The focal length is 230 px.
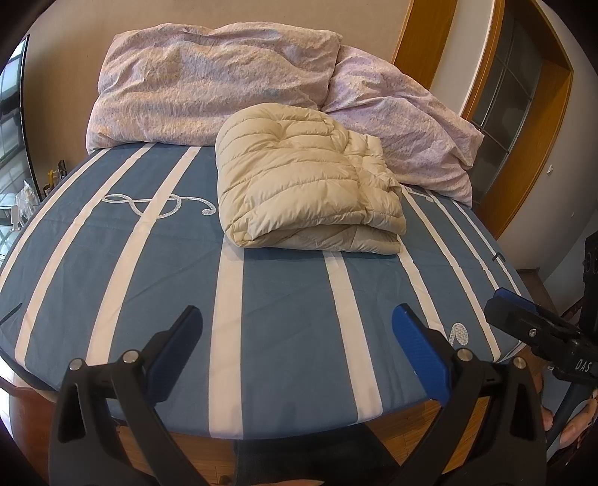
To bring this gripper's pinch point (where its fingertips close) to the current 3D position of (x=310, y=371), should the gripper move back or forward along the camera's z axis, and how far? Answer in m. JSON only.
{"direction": "forward", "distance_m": 0.061}

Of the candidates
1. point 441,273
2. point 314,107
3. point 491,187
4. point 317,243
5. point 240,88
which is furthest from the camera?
point 491,187

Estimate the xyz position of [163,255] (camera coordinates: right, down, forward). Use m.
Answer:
(-0.160, 0.014, 0.242)

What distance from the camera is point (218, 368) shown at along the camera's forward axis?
0.17 meters

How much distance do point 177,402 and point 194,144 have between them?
50.4 centimetres

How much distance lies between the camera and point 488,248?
0.48m

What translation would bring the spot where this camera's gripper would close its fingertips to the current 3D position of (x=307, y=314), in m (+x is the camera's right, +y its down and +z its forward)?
(0.010, 0.040, 0.107)

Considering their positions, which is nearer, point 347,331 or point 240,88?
point 347,331

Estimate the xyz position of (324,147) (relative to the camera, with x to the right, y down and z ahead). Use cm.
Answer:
(4.4, -15.7, 35.4)

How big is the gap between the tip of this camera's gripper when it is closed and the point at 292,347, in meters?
0.10

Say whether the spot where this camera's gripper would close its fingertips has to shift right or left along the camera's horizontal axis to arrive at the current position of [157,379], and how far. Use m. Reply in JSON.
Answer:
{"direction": "left", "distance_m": 0.049}

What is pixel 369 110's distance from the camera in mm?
490

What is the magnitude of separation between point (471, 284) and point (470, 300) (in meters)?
0.05

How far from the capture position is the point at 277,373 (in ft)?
0.60

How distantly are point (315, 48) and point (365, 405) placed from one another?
2.212ft

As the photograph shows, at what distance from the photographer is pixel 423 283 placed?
313 millimetres

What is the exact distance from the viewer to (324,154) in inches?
12.83

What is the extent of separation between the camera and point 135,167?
0.36m

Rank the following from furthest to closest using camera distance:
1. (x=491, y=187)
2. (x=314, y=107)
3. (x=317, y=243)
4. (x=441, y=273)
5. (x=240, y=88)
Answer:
(x=491, y=187)
(x=314, y=107)
(x=240, y=88)
(x=441, y=273)
(x=317, y=243)

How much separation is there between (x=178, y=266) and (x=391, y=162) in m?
0.56

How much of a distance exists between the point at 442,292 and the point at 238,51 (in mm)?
634

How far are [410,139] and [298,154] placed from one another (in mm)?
395

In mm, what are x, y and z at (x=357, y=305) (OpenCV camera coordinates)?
(70, 73, 259)

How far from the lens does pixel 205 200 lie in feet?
1.08

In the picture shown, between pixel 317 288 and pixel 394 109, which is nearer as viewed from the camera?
pixel 317 288

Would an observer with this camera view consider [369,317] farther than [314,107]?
No

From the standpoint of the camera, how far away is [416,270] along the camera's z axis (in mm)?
332
